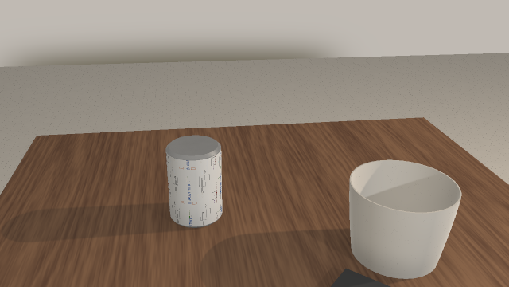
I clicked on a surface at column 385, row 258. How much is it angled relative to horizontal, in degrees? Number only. 82
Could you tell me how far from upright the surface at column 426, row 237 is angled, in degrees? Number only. 6
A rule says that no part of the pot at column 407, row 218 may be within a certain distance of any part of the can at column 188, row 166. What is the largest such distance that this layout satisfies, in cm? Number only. 17.3
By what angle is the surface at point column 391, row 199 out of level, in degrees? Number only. 83
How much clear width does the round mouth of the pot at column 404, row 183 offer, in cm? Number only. 12.7
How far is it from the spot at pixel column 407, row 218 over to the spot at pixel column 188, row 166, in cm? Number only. 27.4
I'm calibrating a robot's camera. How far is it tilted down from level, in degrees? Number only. 25
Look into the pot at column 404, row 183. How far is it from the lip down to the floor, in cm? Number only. 9.4
